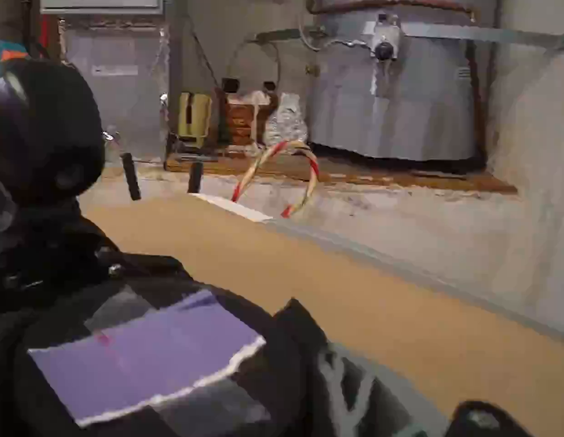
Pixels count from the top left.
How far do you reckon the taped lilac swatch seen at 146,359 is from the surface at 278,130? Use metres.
1.57

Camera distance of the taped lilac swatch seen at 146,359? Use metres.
0.09

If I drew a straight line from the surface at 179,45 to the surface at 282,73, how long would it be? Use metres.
0.43

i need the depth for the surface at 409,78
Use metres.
1.44

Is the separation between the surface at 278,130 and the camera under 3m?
yes

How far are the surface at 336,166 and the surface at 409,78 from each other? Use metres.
0.35

